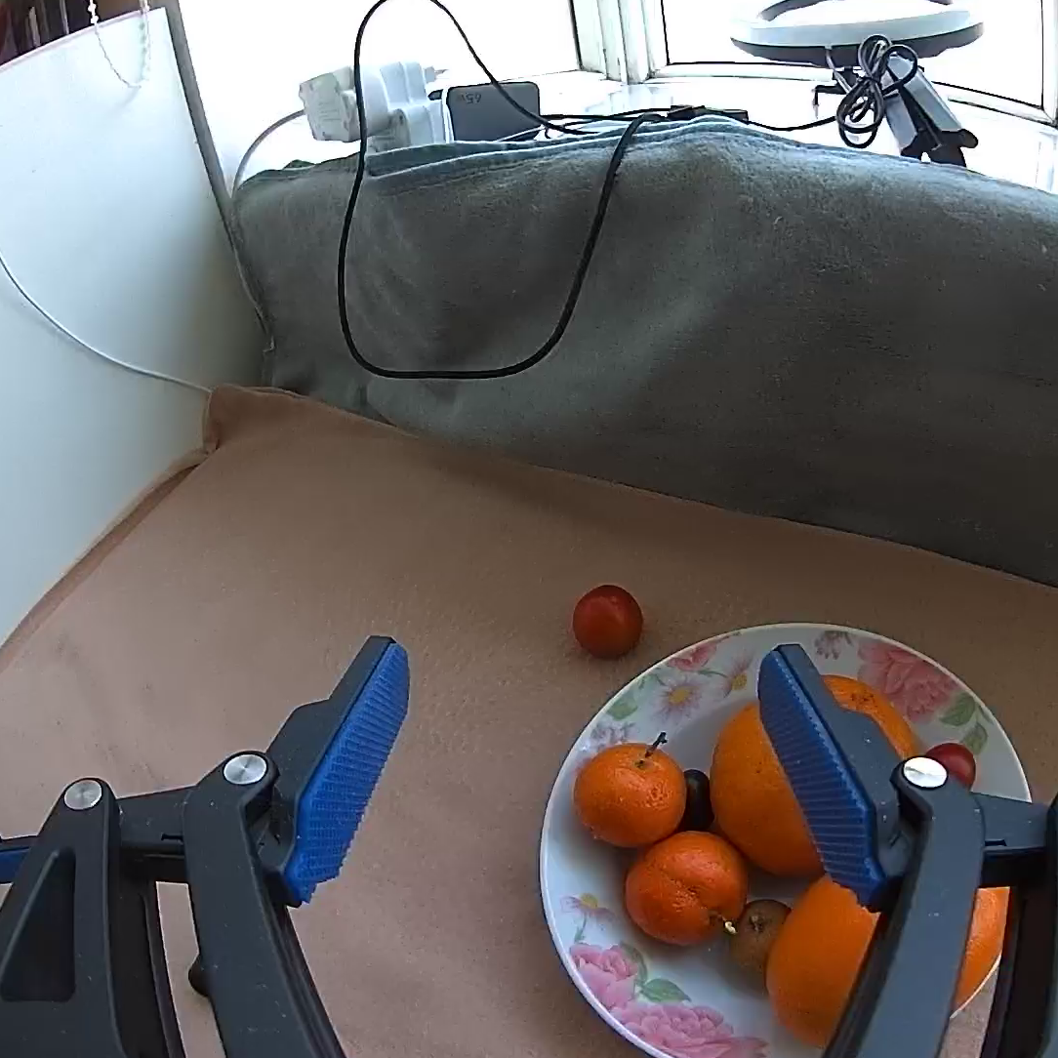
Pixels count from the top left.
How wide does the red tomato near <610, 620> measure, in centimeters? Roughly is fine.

Just about 3 cm.

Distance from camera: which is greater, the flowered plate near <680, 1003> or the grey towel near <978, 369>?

The grey towel.

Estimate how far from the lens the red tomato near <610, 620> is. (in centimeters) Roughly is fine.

26 cm, roughly.

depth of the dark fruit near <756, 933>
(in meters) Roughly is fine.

I'd say 0.15 m.

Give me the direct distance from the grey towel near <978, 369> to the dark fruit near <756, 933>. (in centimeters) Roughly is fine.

Straight line: 21 cm.

